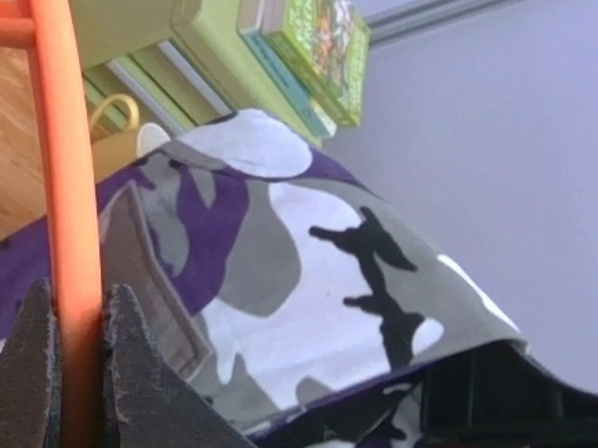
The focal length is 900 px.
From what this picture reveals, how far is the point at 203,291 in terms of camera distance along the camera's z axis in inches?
18.08

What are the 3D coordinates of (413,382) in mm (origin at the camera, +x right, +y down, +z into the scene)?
(55, 80, 485)

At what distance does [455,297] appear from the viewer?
0.491m

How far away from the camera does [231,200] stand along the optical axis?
0.490 meters

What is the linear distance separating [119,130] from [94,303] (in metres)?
0.807

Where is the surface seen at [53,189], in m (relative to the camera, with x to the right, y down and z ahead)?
(-0.035, -0.005, 0.125)

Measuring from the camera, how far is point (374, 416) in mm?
483

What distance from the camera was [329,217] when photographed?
1.631 ft

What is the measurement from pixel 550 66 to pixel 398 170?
7.66 inches

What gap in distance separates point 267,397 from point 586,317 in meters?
0.594

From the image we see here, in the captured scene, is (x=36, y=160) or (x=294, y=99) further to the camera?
(x=294, y=99)

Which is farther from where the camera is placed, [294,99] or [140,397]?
[294,99]

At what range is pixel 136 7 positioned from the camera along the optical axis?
0.885 metres

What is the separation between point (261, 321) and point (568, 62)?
70.8cm

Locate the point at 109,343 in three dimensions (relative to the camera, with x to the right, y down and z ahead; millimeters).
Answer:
(-24, 15, 114)

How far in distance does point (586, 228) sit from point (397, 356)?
576mm

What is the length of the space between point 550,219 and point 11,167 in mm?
555

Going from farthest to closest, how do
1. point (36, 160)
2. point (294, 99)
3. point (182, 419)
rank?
point (294, 99)
point (36, 160)
point (182, 419)

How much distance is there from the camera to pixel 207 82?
921mm

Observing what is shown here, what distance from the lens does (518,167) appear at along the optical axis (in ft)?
3.401

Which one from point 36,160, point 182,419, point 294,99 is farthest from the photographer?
point 294,99

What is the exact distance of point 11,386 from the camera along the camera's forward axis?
0.314ft

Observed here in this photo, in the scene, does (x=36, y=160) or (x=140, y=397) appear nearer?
(x=140, y=397)
